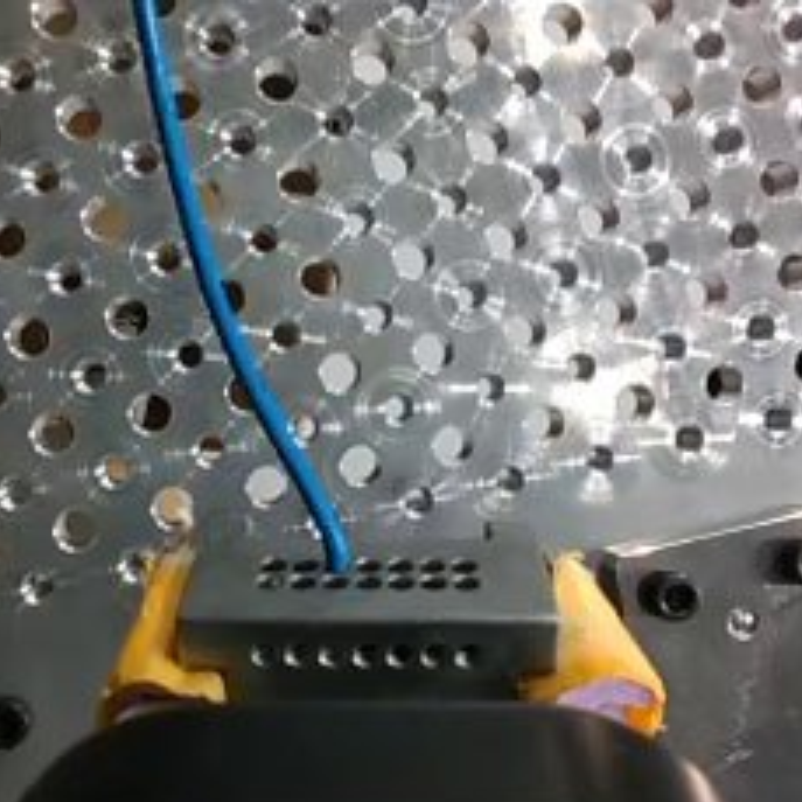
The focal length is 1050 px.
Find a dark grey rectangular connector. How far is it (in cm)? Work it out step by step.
Location: (432, 625)
Opposite edges: (179, 627), (553, 614)
Apparent span = sqrt((553 - 179)**2 + (627 - 614)**2) = 374 px
Actual span ~ 4.0 cm
Distance = focal length * actual span / apparent span = 1050 * 4.0 / 374 = 11.2 cm
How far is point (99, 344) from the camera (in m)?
0.214
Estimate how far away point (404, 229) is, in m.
0.218
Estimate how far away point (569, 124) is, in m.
0.220
